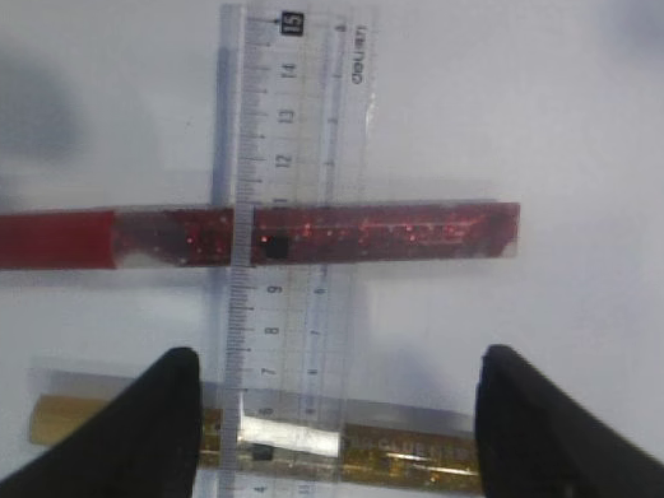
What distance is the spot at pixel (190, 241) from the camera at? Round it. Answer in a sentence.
The spot at pixel (190, 241) has a depth from the camera of 15 cm.
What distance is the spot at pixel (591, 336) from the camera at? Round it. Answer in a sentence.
The spot at pixel (591, 336) has a depth from the camera of 17 cm.
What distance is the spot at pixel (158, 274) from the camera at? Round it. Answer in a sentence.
The spot at pixel (158, 274) has a depth from the camera of 16 cm.
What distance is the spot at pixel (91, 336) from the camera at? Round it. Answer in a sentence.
The spot at pixel (91, 336) has a depth from the camera of 16 cm.
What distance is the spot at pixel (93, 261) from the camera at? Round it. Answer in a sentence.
The spot at pixel (93, 261) has a depth from the camera of 15 cm.
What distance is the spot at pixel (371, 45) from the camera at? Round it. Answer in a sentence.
The spot at pixel (371, 45) has a depth from the camera of 15 cm.
